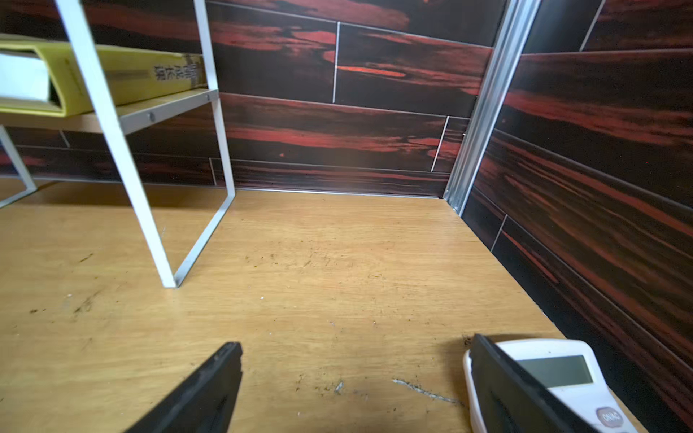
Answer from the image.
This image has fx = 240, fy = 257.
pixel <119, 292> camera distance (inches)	9.8
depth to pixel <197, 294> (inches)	10.1
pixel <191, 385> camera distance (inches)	2.7
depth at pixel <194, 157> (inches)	17.6
